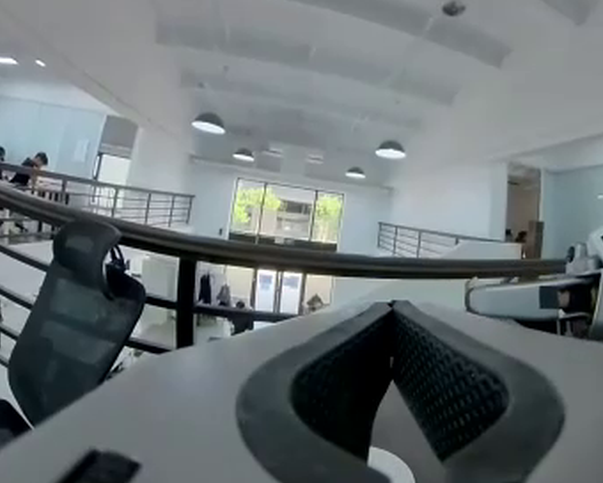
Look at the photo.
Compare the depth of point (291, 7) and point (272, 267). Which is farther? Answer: Point (291, 7) sits farther back.
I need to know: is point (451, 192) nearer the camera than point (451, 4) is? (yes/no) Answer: No
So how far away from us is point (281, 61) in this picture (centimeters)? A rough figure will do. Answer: Somewhere near 409 cm.
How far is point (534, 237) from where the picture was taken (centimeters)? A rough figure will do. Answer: 251 cm.
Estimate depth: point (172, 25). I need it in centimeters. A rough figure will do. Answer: That's 379 cm.
